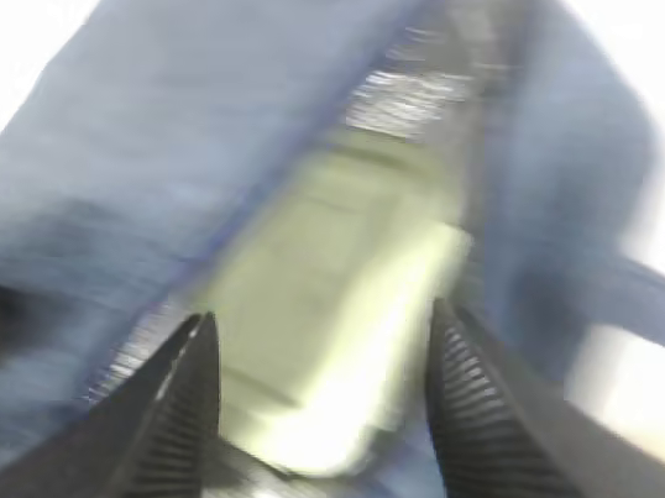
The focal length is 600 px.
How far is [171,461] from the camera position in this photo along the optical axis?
0.086m

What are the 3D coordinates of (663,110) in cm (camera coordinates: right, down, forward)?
(14.7, -6.2, 27.1)

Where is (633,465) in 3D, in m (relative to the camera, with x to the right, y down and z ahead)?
(0.034, 0.024, 0.071)

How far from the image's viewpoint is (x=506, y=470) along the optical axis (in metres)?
0.080

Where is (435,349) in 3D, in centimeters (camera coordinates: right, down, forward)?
(1.9, 1.8, 11.3)

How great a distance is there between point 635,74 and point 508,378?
24.2 centimetres

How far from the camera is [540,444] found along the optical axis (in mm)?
75

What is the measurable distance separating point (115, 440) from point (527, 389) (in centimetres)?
5.6

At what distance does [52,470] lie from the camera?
0.069m

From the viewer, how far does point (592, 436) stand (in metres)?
0.077

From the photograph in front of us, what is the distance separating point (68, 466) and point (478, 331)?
0.067 metres

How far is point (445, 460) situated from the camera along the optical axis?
110 mm

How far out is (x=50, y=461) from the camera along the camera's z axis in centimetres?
7.1

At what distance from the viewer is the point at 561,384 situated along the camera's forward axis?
9.29 inches

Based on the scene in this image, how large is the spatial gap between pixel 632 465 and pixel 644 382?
205 millimetres

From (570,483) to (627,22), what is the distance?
0.925 ft

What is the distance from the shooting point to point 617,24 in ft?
0.948
